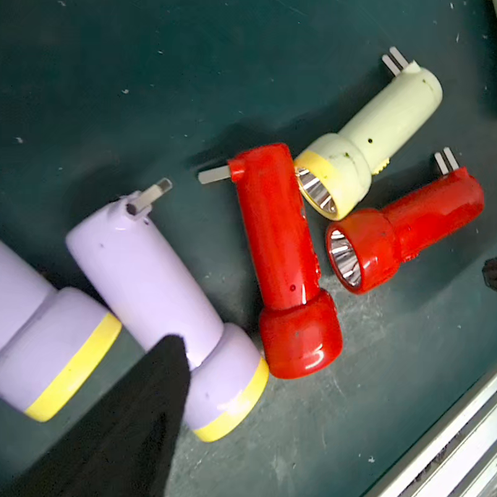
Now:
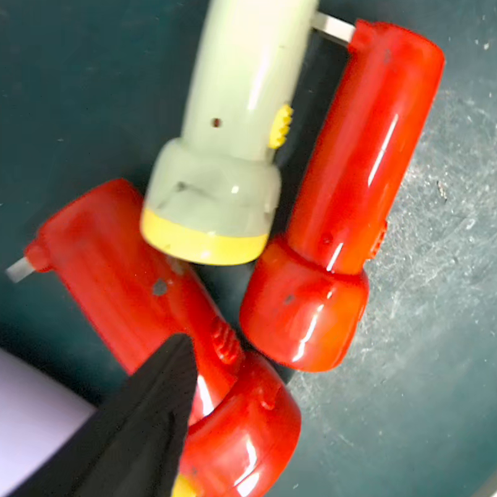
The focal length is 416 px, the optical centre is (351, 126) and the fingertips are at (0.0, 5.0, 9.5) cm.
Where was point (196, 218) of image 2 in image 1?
[347, 174]
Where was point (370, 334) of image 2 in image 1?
[370, 307]
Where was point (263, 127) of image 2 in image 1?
[382, 157]
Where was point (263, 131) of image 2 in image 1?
[380, 159]
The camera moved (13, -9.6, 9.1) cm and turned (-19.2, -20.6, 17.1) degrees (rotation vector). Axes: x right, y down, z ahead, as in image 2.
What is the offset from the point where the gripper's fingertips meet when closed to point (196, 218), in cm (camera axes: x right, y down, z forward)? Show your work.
Same point in image 1: (347, 174)
Lens distortion: small
Corrected for the turn = (347, 174) rotated by (19.2, 20.6, -17.1) degrees = (497, 7)
Shift in x = 497 − 196 = 301 px
Pixels from centre = 497 − 351 = 146 px
Depth = (focal length × move right − pixels from centre × move ahead) ÷ shift = (416 × 13 − 146 × 9.1) ÷ 301 = (5408 − 1328.6) ÷ 301 = 4079.4 ÷ 301 = 13.6 cm
Right of the camera ≈ -5.0 cm
Down from the camera ≈ 2.8 cm
Offset = (right, down, depth) − fingertips = (-5.0, 2.8, 13.6) − (0.0, 5.0, 9.5) = (-5.0, -2.2, 4.1) cm
Between the fingers? no
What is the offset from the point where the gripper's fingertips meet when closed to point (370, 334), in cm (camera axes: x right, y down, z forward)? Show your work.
Same point in image 1: (370, 307)
Lens distortion: small
Corrected for the turn = (370, 307) rotated by (19.2, 20.6, -17.1) degrees = (555, 132)
Shift in y = 132 − 334 = -202 px
Pixels from centre = 132 − 126 = 6 px
Depth = (focal length × move down − pixels from centre × move ahead) ÷ shift = (416 × (-9.6) − 6 × 9.1) ÷ (-202) = (-3993.6 − 54.6) ÷ (-202) = -4048.2 ÷ (-202) = 20.0 cm
Right of the camera ≈ 0.9 cm
Down from the camera ≈ 9.4 cm
Offset = (right, down, depth) − fingertips = (0.9, 9.4, 20.0) − (0.0, 5.0, 9.5) = (0.9, 4.4, 10.5) cm
Between the fingers? no
